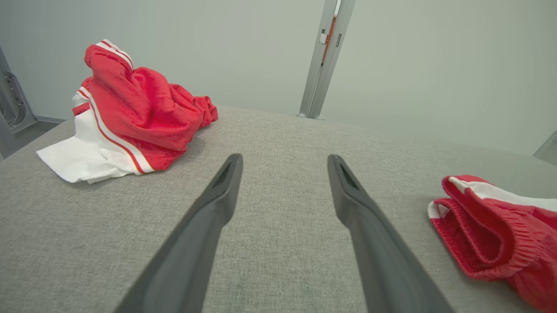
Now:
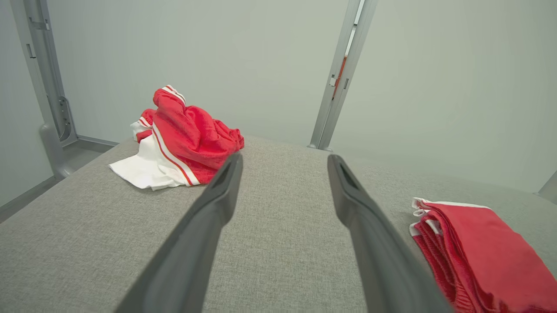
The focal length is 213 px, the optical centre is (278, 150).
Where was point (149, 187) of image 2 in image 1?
[81, 180]
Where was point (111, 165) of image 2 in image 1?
[39, 152]
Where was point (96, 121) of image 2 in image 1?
[53, 99]
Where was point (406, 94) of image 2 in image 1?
[406, 52]
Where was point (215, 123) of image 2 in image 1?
[171, 89]
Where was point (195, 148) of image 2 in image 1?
[142, 124]
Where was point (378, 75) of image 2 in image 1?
[375, 29]
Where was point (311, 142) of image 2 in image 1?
[301, 110]
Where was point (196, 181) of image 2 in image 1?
[149, 168]
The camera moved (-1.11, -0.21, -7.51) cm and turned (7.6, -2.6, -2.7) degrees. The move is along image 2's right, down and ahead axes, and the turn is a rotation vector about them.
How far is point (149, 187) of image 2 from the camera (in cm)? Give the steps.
Same point in image 1: (81, 180)
Lens distortion: too large to triangulate
Depth ≈ 27.4 cm
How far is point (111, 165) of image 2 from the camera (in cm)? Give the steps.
Same point in image 1: (39, 152)
Lens distortion: too large to triangulate
Depth ≈ 31.4 cm
